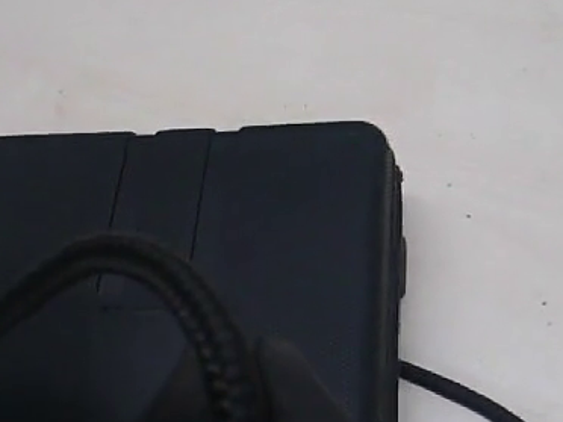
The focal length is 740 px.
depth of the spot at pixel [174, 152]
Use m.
~0.315m
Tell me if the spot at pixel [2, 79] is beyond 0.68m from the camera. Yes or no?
no
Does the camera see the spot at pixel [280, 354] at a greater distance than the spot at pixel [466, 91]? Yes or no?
no
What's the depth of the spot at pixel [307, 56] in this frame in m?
~0.413m
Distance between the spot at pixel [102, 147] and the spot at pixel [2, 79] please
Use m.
~0.175m
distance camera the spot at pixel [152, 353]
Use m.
~0.278m
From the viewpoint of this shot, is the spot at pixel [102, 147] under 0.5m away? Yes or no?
yes
